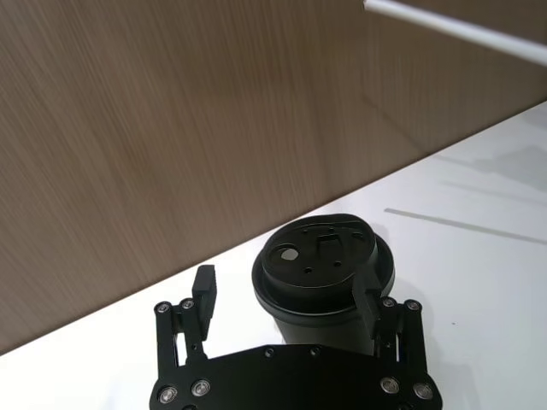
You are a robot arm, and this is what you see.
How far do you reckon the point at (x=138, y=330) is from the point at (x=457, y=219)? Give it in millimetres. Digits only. 352
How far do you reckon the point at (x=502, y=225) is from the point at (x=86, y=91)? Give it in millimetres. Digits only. 416
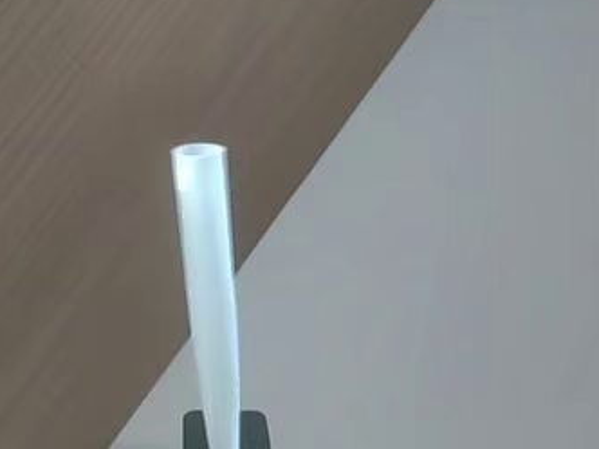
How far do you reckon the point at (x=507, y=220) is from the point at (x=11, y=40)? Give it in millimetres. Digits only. 577
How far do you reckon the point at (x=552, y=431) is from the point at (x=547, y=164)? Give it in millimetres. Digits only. 267
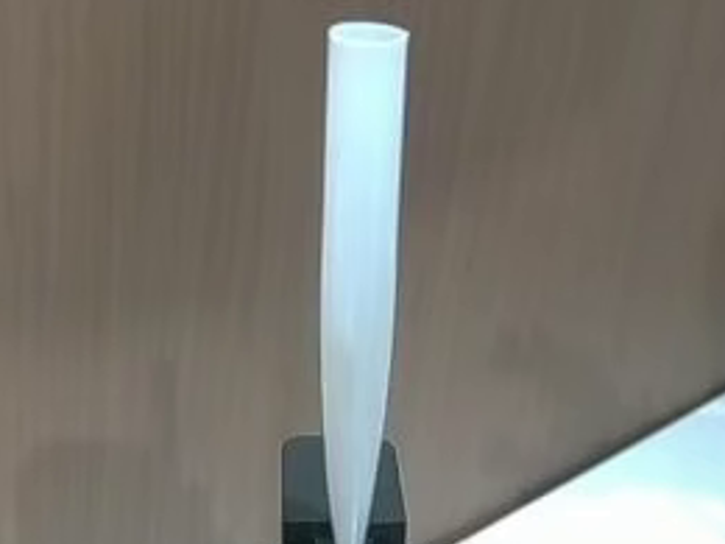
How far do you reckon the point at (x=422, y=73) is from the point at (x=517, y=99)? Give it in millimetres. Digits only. 65
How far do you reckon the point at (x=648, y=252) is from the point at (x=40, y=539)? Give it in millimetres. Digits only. 372
